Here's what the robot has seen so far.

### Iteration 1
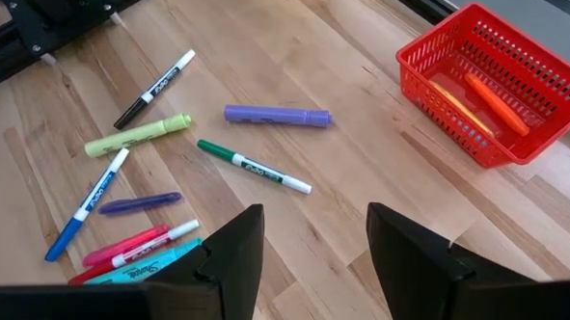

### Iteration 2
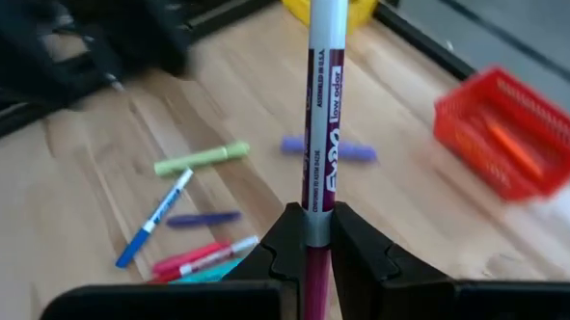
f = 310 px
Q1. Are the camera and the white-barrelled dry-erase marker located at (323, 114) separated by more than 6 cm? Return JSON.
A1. {"value": true}

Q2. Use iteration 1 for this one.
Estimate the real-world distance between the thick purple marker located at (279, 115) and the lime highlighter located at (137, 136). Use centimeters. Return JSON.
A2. {"value_cm": 16.5}

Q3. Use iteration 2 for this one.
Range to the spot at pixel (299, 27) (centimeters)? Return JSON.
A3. {"value_cm": 53.7}

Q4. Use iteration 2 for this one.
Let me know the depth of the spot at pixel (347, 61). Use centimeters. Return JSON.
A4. {"value_cm": 49.1}

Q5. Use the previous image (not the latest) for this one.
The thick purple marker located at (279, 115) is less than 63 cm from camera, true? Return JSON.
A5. {"value": true}

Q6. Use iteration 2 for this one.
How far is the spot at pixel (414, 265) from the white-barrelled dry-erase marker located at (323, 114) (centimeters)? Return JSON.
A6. {"value_cm": 4.5}

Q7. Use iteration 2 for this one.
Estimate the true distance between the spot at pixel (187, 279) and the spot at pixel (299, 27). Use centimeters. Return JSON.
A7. {"value_cm": 42.9}

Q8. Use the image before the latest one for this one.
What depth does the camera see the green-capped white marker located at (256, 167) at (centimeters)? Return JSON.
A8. {"value_cm": 33.1}

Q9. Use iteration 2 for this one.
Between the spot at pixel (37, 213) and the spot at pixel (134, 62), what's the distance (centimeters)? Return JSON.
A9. {"value_cm": 25.6}

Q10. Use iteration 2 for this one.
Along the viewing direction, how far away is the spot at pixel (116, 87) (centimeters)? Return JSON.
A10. {"value_cm": 48.7}

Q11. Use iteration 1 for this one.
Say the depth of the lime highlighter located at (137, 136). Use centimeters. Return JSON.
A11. {"value_cm": 35.9}

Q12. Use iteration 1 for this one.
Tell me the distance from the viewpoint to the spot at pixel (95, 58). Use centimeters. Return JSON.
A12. {"value_cm": 43.3}

